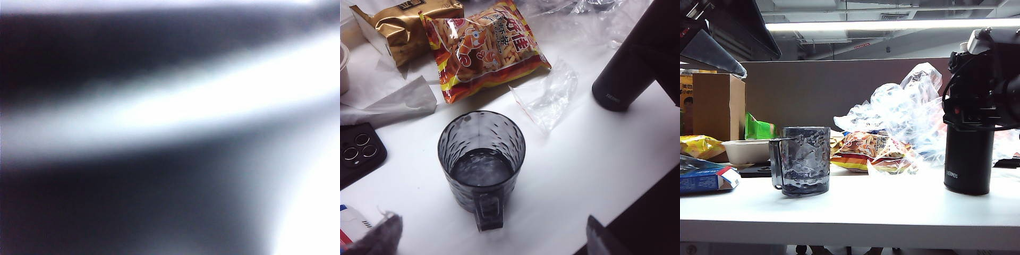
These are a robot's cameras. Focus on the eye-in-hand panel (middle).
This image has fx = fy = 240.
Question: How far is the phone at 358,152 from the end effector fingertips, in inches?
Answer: 10 inches

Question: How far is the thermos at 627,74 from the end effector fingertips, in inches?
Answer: 11 inches

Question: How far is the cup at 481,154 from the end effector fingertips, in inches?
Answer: 8 inches

